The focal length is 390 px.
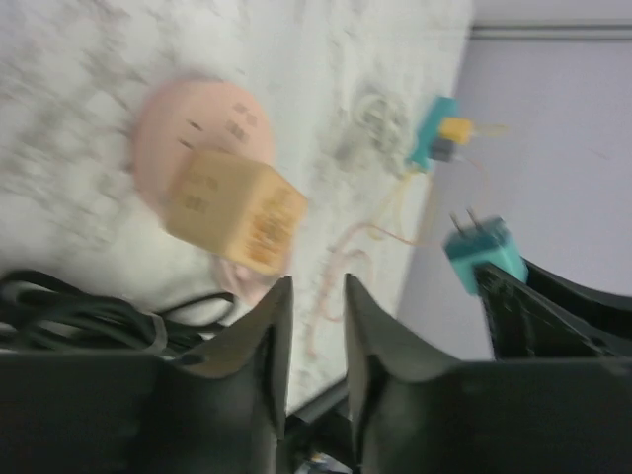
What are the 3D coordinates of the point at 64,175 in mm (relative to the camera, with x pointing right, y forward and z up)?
(-137, 205, 34)

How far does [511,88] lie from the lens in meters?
0.773

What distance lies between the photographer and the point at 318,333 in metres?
0.527

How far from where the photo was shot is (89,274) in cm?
23.1

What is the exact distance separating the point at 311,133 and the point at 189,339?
0.744 feet

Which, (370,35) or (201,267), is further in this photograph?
(370,35)

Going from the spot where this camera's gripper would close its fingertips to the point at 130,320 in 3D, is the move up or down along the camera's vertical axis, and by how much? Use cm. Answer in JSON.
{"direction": "down", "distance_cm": 3.0}

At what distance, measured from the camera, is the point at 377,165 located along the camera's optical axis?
0.548 m

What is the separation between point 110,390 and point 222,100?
0.240 m

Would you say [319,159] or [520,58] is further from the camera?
[520,58]

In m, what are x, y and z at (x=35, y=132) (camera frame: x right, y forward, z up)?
(-0.141, 0.189, 0.052)

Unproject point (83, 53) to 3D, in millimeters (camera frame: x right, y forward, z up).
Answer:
(-123, 197, 95)

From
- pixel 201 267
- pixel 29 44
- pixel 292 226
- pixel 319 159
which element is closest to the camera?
pixel 29 44

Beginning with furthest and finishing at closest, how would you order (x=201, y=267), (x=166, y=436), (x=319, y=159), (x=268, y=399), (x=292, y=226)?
(x=319, y=159) → (x=201, y=267) → (x=292, y=226) → (x=268, y=399) → (x=166, y=436)

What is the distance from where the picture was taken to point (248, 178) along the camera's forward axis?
21.0 centimetres

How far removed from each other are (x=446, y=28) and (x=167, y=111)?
1.910ft

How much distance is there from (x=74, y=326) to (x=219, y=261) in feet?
0.439

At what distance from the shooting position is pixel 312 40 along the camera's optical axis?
352mm

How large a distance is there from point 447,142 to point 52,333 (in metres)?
0.584

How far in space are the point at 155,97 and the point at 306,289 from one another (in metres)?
0.287

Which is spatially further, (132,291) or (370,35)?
(370,35)

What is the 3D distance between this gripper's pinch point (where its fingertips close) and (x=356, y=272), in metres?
0.440

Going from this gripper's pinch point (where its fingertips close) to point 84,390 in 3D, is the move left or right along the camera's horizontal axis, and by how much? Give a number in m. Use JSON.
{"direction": "left", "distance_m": 0.018}

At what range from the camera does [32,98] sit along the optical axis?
0.603ft

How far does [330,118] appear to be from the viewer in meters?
0.411

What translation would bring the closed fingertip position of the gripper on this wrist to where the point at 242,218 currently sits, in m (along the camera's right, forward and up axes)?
(-0.040, 0.056, 0.029)

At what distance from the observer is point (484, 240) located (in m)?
0.257
